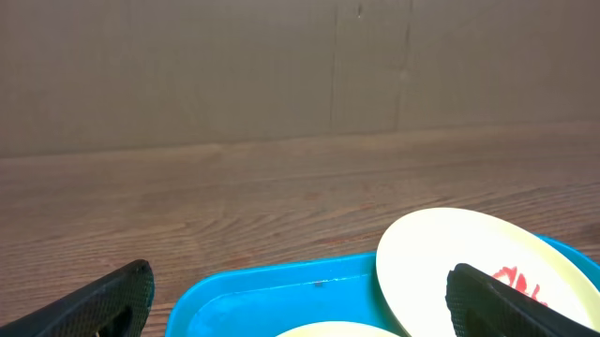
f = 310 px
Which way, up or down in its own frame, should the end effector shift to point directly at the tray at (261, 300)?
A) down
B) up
A)
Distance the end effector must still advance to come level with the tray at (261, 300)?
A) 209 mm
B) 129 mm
B)
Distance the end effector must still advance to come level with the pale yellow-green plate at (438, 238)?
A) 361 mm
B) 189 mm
B)
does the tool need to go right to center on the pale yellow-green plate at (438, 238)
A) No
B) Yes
B)
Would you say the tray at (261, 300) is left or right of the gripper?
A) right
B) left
B)
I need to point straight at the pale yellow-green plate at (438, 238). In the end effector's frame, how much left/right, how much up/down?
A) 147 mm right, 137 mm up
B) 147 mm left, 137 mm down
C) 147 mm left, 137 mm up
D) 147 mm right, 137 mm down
D)
